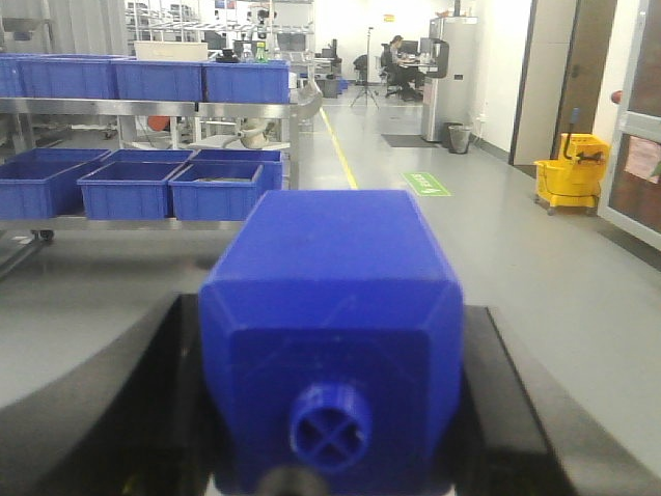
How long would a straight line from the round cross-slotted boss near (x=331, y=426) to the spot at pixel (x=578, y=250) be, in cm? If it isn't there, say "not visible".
312 centimeters
